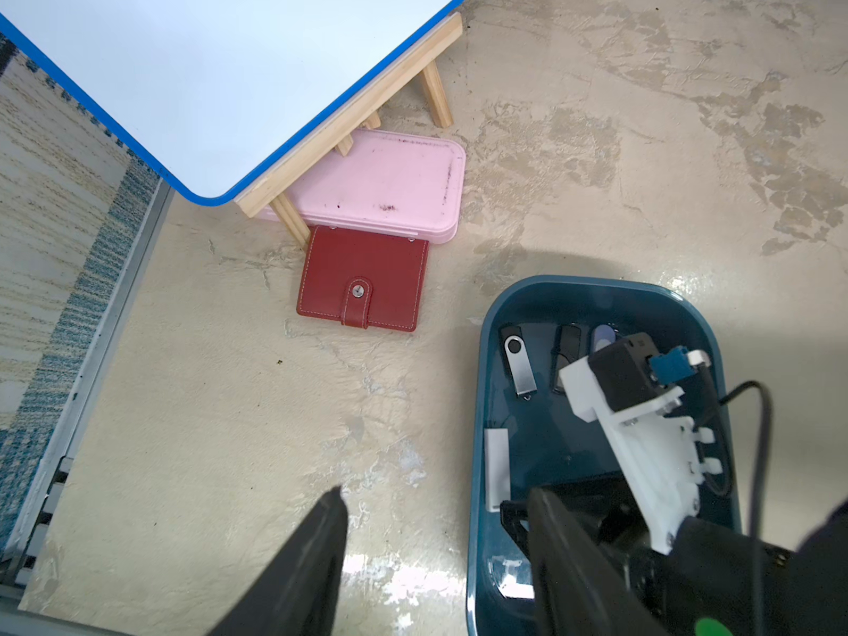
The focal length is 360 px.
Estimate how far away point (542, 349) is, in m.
0.306
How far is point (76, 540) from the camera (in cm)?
27.2
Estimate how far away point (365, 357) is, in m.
0.306
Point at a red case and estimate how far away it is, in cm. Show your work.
Position in the image: (363, 273)
Edges: (303, 270), (421, 288)
Apparent span = √((421 − 303)² + (288 − 270)²) = 119 px
True span ≈ 10.1 cm
Depth = focal length × true span / apparent span = 360 × 10.1 / 119 = 30.6 cm
